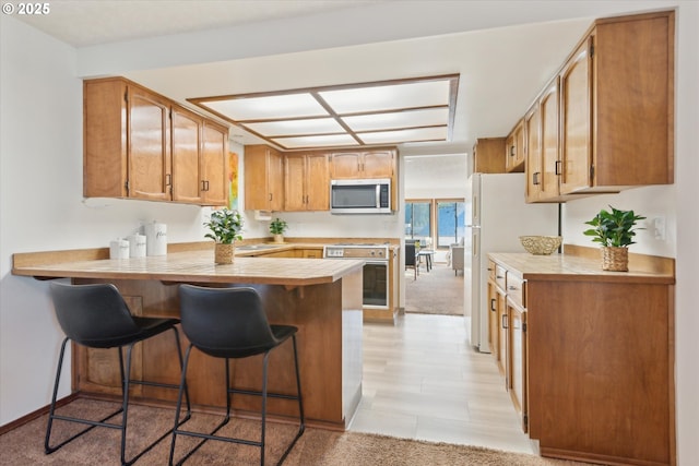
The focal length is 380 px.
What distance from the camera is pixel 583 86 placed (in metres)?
1.94

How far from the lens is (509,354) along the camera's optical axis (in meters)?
2.43

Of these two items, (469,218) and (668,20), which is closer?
(668,20)

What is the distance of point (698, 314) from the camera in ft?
5.08

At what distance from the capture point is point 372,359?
323cm

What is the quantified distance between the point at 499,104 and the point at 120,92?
2.70 metres

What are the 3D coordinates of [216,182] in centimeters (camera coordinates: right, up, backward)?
(-123, 46, -351)

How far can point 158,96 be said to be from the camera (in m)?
2.80

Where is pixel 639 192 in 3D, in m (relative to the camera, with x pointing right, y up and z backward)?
(1.53, 0.21, -2.01)

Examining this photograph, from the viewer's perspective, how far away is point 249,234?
4.74 m

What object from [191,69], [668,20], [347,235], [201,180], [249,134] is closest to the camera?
[668,20]

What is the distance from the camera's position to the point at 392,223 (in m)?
4.97

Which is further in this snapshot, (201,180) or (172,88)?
(201,180)

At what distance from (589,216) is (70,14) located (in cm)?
344

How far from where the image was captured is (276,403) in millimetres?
2178

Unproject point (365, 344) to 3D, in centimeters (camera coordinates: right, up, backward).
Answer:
(15, -107, -366)

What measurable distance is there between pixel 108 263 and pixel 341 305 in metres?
1.51

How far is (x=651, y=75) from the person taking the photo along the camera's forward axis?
175 centimetres

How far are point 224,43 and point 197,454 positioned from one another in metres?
2.26

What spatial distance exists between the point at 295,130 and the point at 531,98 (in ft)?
6.80

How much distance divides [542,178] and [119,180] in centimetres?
288

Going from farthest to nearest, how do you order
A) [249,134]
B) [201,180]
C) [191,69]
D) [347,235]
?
[347,235] > [249,134] > [201,180] > [191,69]
